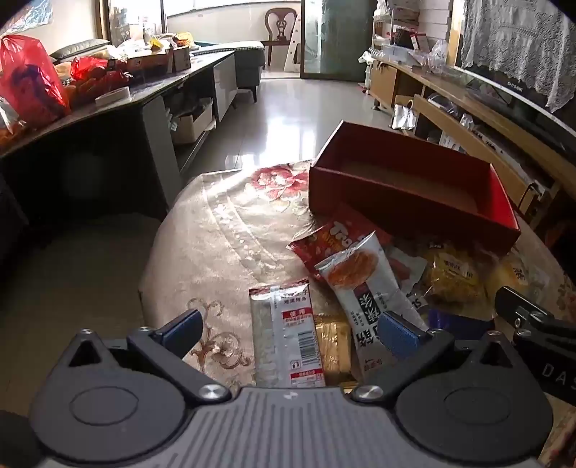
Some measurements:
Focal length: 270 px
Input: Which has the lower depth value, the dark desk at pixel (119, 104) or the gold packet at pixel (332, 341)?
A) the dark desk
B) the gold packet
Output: B
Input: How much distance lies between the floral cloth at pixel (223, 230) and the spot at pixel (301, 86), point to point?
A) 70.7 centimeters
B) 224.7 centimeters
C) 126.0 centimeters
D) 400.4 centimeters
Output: B
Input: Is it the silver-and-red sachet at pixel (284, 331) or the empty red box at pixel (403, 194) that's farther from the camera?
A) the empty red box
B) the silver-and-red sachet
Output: A
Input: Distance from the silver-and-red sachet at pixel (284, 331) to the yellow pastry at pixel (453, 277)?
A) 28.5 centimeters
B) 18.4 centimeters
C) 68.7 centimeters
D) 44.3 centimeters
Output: B
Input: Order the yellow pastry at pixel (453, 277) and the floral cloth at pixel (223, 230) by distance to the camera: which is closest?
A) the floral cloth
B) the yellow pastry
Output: B
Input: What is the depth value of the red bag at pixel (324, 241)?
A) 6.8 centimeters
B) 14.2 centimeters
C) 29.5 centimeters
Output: C
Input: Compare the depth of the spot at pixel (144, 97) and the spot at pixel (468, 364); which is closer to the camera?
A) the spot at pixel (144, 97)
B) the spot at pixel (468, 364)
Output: B
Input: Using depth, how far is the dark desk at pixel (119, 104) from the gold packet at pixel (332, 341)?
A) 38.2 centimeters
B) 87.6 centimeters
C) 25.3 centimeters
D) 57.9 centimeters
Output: D
